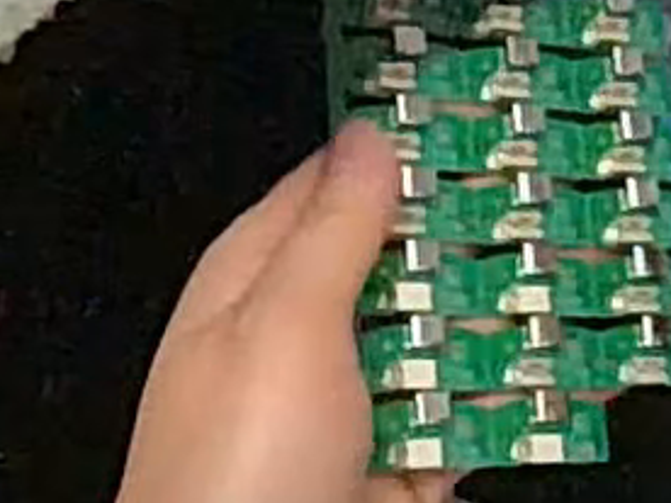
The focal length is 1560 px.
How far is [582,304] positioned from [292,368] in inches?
3.61

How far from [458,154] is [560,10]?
0.169ft

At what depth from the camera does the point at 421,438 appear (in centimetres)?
33.7

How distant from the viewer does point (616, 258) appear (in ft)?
1.216

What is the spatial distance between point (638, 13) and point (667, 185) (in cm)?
4.5

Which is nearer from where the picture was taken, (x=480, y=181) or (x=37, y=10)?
(x=37, y=10)

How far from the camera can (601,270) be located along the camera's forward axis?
1.210 feet

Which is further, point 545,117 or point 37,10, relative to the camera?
point 545,117

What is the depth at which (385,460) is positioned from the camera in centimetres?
33.8

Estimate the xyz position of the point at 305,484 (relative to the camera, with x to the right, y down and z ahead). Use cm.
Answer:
(-0.6, 4.5, 30.2)

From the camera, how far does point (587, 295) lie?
36.7 centimetres

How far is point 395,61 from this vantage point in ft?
1.169

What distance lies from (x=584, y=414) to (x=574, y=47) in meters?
0.090

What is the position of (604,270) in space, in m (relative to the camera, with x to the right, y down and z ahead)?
(0.064, 0.005, 0.369)

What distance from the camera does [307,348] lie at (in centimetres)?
30.5

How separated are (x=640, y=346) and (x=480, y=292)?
4.2 centimetres

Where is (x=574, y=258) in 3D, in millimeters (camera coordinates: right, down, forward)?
(57, 2, 368)

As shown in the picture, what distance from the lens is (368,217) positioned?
1.066 ft

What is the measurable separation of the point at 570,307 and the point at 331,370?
81 millimetres

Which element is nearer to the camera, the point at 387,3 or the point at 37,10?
the point at 37,10

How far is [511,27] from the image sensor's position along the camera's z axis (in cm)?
37.1
